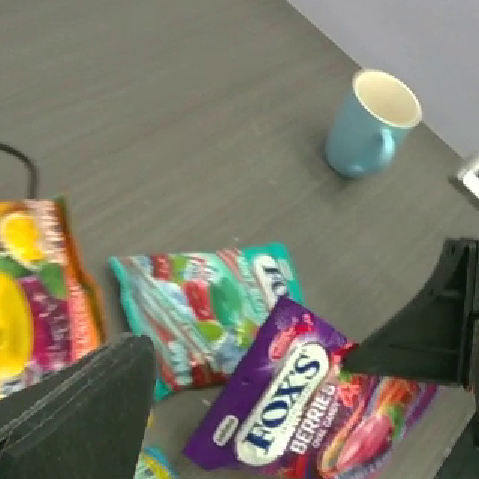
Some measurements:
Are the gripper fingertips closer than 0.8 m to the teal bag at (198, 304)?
Yes.

